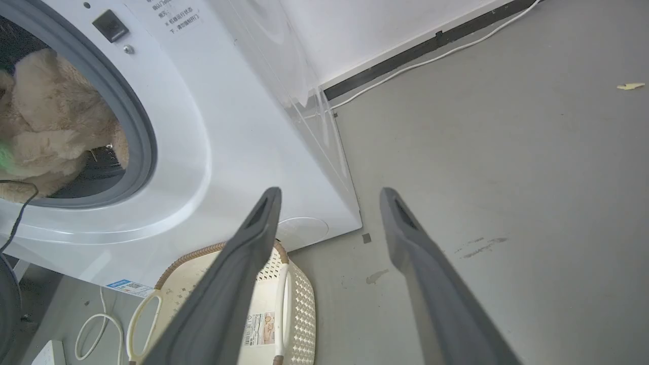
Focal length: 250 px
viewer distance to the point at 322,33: 0.688 m
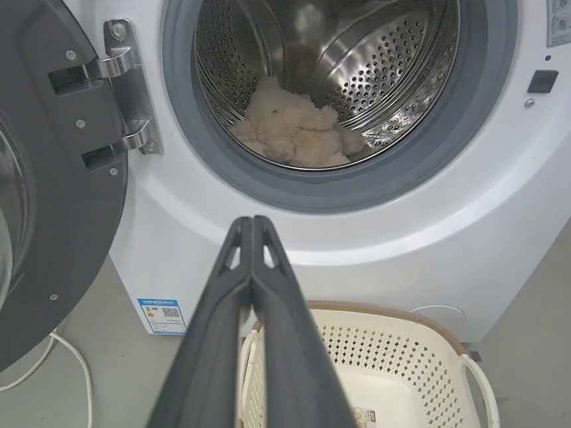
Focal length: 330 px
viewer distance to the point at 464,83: 0.367 m
